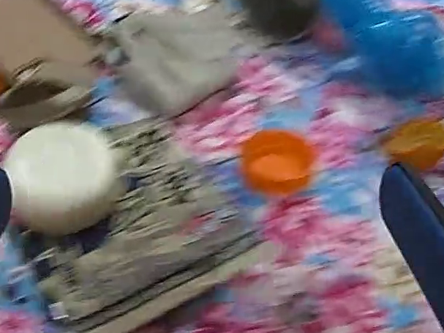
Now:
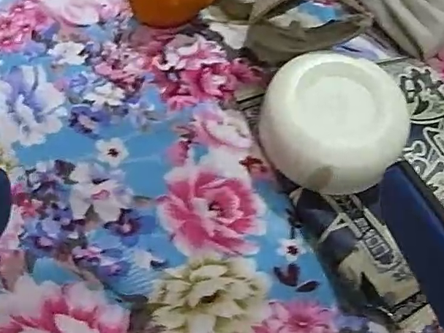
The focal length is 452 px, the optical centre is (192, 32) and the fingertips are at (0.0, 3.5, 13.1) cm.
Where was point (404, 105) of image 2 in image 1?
[112, 161]
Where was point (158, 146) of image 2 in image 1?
out of view
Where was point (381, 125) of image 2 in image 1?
[80, 180]
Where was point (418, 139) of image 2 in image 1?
[134, 189]
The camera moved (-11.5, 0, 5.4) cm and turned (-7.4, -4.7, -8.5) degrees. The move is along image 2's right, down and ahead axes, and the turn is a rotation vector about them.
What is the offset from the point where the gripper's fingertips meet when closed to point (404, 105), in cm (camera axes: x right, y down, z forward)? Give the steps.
Same point in image 1: (112, 161)
Lens distortion: too large to triangulate
Depth by eye ≈ 16.5 cm
Right of the camera ≈ 8.5 cm
Down from the camera ≈ 2.9 cm
Offset = (right, down, depth) − fingertips = (8.5, 2.9, 16.5) − (0.0, 3.5, 13.1) = (8.5, -0.6, 3.4) cm
If I closed now, would that point be between the fingertips? no
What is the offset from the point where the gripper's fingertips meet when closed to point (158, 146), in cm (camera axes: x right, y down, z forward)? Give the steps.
Same point in image 1: out of view, so can't triangulate
Depth by eye ≈ 17.5 cm
Right of the camera = (x − centre x) × depth ÷ focal length = (158 − 192) × 17.5 ÷ 452 = -1.3 cm
Down from the camera = (y − centre y) × depth ÷ focal length = (146 − 32) × 17.5 ÷ 452 = 4.4 cm
Offset = (right, down, depth) − fingertips = (-1.3, 4.4, 17.5) − (0.0, 3.5, 13.1) = (-1.3, 0.9, 4.4) cm
If I closed now, would that point be between the fingertips? no
